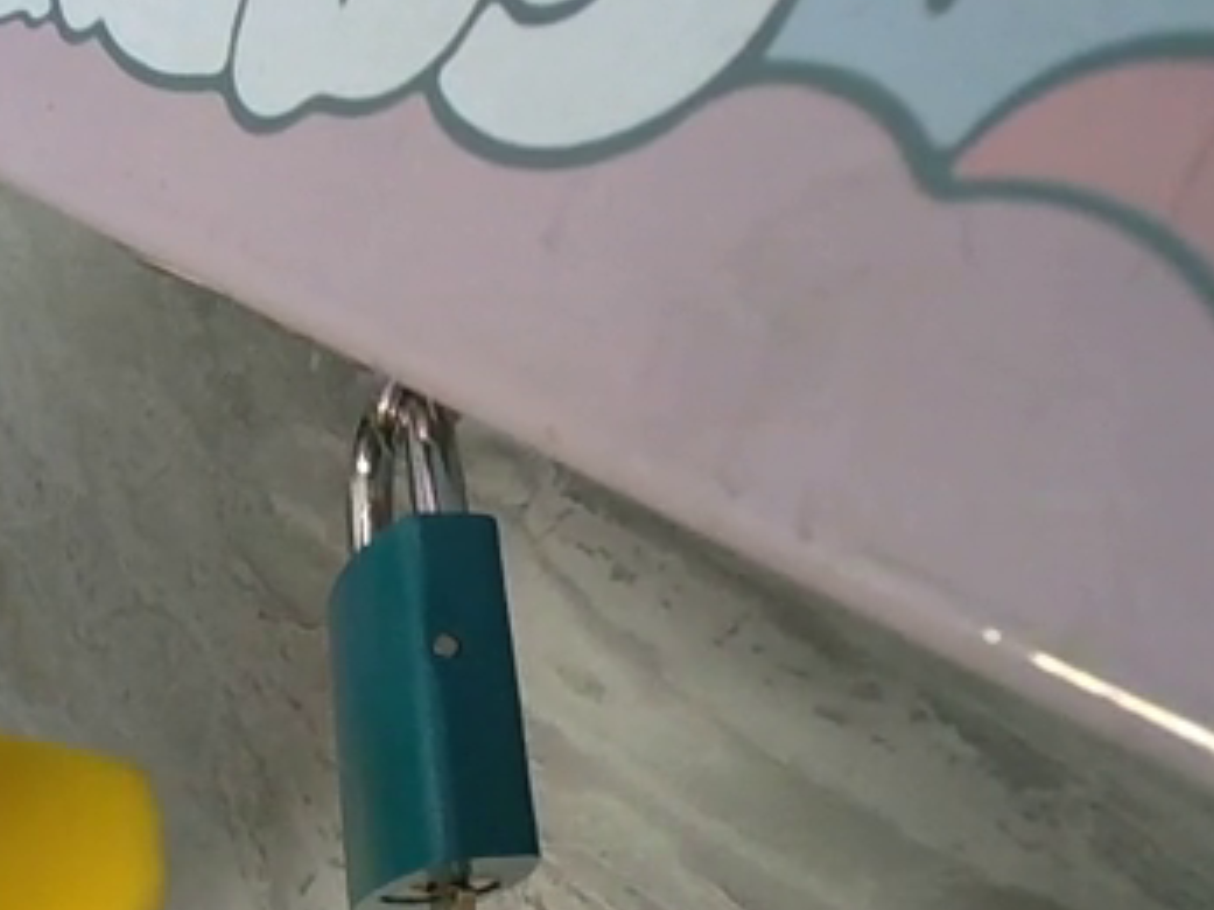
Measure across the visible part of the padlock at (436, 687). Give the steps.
Physical size ≈ 1.4 cm
Endpoints: (334, 696), (516, 681)
Size in pixels = √((516 - 334)² + (696 - 681)²) = 183 px
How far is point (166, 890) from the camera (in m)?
0.185
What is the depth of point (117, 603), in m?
0.203
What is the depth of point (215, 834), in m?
0.179
